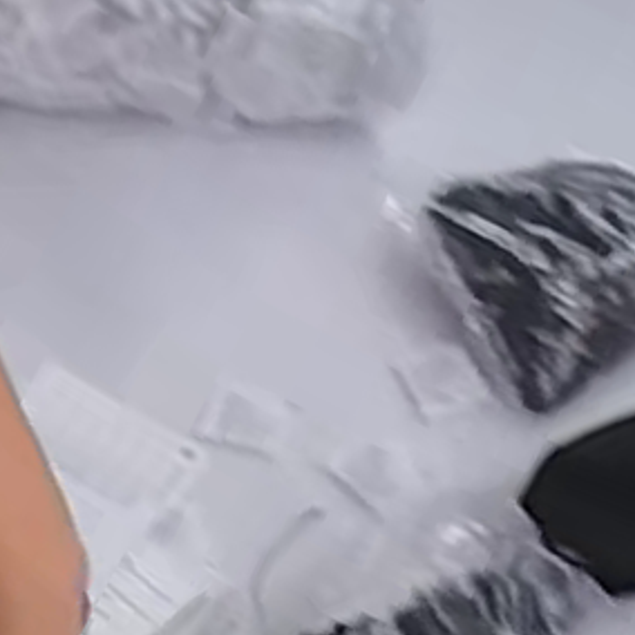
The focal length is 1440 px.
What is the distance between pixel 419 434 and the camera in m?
0.746

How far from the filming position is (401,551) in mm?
684

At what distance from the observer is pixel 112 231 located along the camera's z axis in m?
0.862

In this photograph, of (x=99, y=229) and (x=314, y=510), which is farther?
(x=99, y=229)

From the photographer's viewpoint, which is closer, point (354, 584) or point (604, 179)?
point (354, 584)

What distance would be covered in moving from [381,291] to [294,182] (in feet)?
0.288

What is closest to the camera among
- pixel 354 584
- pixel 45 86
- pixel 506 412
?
pixel 354 584

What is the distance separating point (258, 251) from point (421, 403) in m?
0.151

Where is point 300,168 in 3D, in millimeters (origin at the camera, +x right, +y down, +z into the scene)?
(-10, -89, 865)

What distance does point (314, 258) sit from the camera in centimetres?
84.7

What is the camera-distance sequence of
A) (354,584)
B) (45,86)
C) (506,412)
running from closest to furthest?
1. (354,584)
2. (506,412)
3. (45,86)

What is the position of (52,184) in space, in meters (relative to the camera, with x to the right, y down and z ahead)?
(-0.160, -0.080, 0.862)

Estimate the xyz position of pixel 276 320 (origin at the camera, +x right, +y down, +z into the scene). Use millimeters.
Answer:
(-24, 2, 837)

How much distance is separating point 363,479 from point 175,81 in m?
0.279

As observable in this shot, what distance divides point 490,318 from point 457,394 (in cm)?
4.8

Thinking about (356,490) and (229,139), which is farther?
(229,139)

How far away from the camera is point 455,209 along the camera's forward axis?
2.624ft

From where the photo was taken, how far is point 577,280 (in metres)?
0.779

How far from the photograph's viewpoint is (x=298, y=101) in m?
0.867

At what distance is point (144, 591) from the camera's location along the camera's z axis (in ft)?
1.947

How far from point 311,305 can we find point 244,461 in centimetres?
14.0

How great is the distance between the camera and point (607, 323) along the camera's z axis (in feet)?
2.549
